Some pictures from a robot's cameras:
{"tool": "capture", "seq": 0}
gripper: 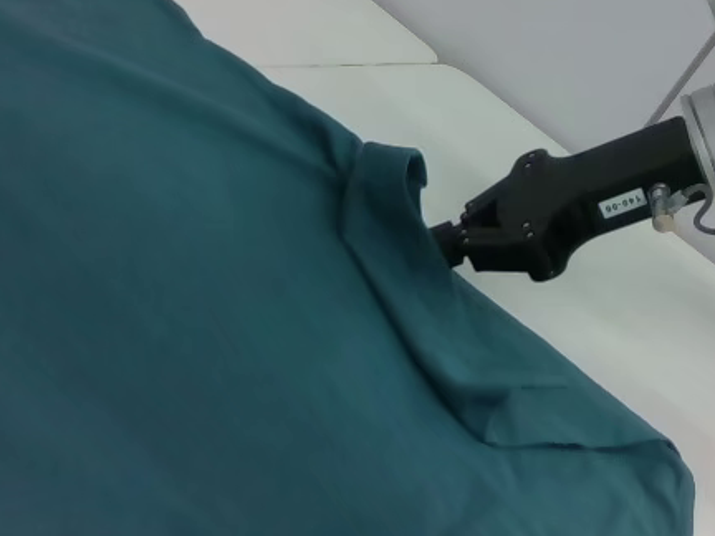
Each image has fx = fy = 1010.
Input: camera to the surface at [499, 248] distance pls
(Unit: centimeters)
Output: 51.7 cm.
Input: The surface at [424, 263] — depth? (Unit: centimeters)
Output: 52.4 cm.
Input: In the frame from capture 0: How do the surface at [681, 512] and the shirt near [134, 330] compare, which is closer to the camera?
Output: The shirt near [134, 330].
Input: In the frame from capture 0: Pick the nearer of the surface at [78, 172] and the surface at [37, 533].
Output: The surface at [37, 533].
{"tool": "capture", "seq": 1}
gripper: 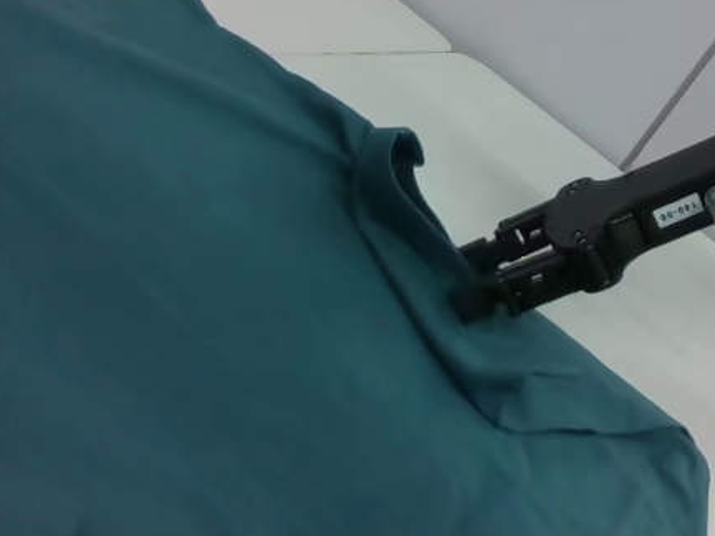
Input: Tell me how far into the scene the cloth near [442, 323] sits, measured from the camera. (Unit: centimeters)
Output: 48.0 cm.
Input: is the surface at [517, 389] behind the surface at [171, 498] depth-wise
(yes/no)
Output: Yes.
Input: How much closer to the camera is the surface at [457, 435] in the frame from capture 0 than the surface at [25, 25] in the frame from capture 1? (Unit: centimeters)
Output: 8.4 cm.
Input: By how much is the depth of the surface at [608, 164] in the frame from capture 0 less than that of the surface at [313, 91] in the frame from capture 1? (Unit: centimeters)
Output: 11.4 cm.
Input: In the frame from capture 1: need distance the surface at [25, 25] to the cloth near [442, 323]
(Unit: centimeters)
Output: 25.6 cm.
